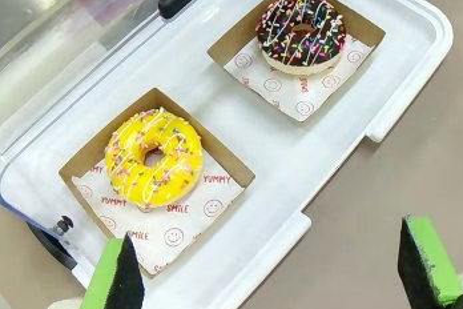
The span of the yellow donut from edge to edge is 3.6 in.
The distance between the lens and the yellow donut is 16.6 in.
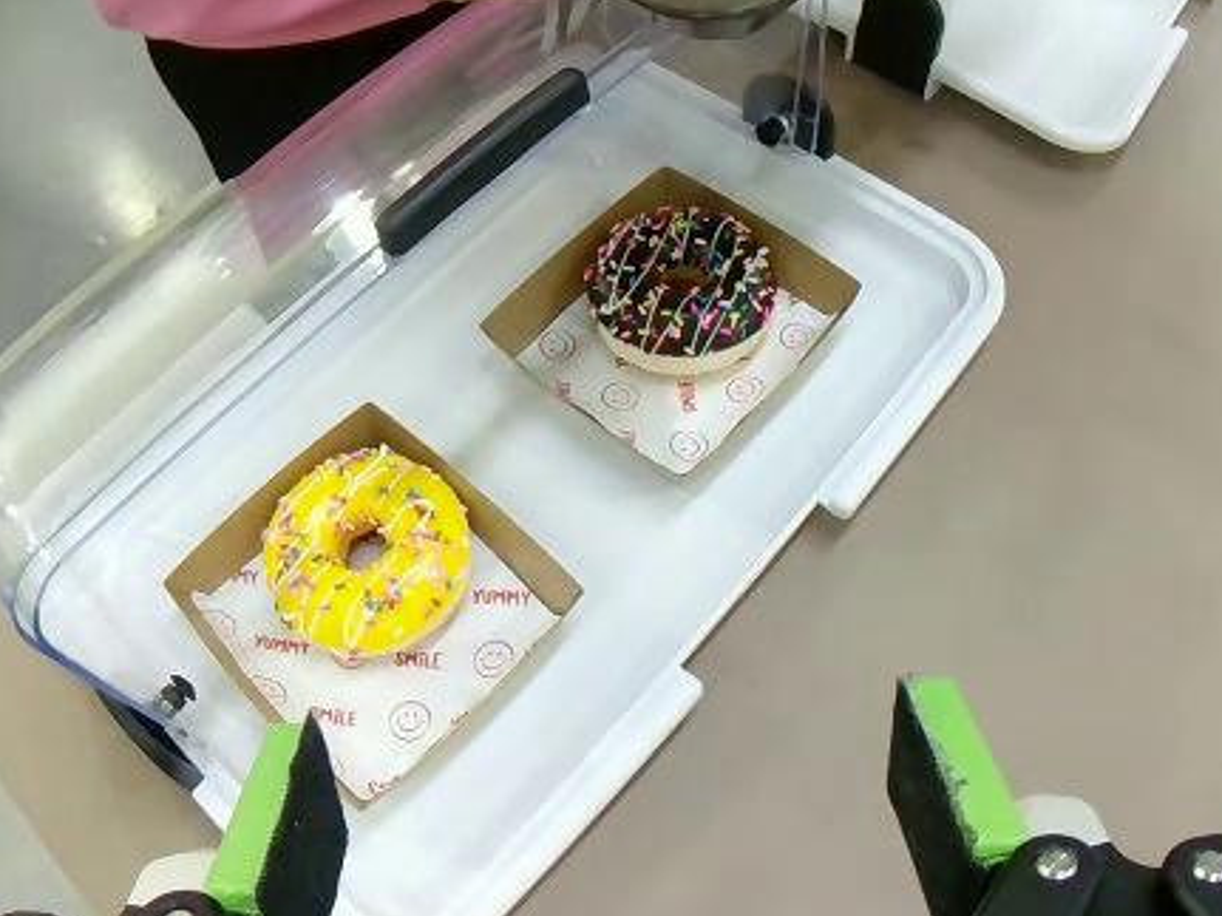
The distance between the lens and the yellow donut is 16.5 in.
